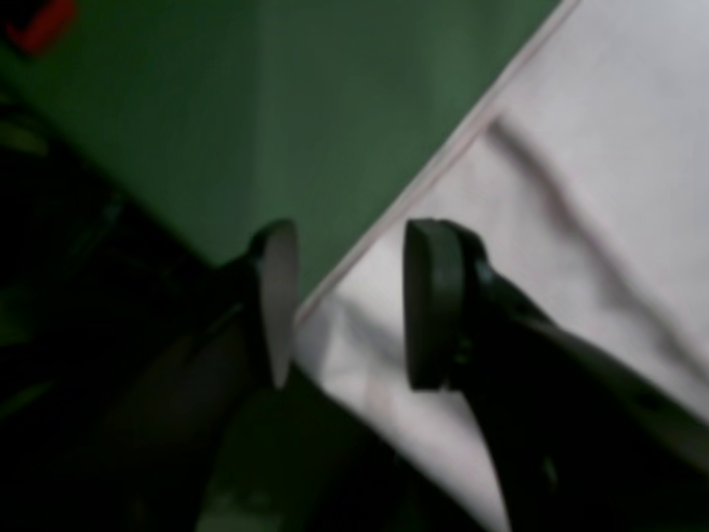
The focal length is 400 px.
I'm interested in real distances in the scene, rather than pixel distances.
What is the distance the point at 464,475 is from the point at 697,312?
134mm

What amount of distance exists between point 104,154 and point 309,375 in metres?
0.134

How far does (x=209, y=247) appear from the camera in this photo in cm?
18.2

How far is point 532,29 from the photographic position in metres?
0.179

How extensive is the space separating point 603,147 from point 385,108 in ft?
0.330

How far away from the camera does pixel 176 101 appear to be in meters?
0.177

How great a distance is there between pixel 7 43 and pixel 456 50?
19.7cm

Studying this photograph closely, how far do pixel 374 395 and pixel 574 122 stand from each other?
15.3 cm

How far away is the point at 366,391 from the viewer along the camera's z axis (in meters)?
0.181

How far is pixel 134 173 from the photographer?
179 mm

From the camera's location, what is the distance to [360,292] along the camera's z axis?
0.183m

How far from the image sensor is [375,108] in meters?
0.180

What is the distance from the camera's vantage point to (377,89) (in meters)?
0.179

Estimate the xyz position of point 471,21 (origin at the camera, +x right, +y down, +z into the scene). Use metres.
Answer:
(0.052, -0.108, 0.178)

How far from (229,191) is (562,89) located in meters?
0.157

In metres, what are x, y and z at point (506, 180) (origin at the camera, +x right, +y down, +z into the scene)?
(0.069, -0.039, 0.182)

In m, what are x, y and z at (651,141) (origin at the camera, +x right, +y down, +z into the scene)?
(0.135, -0.057, 0.182)

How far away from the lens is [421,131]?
181mm
